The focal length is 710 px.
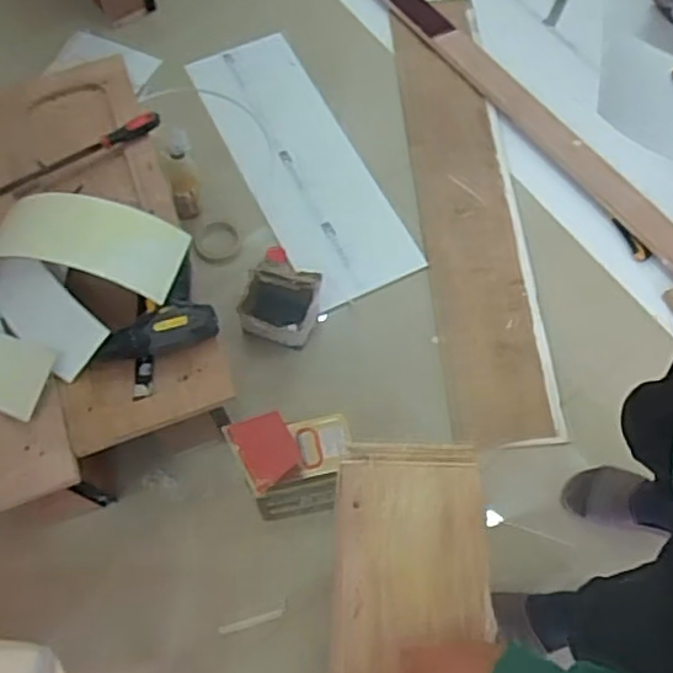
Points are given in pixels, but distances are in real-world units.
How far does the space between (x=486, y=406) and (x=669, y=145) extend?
79.4cm

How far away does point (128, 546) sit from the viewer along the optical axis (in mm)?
1229

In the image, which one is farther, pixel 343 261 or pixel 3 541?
pixel 343 261

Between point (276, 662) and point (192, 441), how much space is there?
0.383 m

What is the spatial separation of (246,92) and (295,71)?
0.130 m

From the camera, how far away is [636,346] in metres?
1.338

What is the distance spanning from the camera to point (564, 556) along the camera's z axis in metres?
1.206

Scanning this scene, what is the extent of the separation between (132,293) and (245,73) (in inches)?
32.50

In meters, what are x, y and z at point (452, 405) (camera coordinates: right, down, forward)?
(0.213, 0.127, 1.315)

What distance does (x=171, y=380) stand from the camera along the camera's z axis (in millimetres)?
1046

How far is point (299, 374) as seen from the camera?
1.327m

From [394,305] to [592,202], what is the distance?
0.473 metres

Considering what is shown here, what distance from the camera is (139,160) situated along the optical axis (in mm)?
1219

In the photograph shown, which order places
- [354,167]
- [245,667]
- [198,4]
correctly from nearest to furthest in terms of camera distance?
[245,667] → [354,167] → [198,4]

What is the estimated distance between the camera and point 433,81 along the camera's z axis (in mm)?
1620

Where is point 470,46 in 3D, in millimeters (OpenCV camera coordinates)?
(312, -675, 1676)

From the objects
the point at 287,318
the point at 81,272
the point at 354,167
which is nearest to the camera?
the point at 81,272

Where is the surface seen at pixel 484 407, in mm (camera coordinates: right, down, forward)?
(272, 132, 1314)

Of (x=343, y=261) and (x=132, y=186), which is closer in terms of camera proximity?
(x=132, y=186)

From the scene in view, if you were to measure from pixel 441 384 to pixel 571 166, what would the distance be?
57.7cm

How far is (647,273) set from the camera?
4.656 ft

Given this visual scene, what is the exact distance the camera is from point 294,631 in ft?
3.798

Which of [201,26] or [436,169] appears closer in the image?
[436,169]
